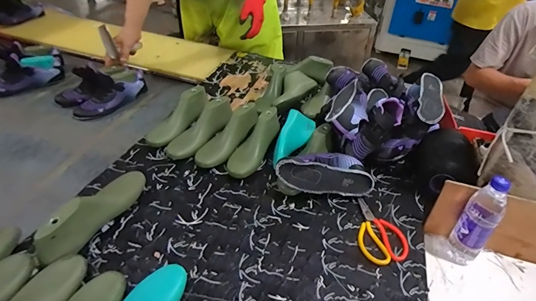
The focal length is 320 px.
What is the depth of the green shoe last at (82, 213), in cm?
66.8
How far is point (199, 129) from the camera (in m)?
0.88
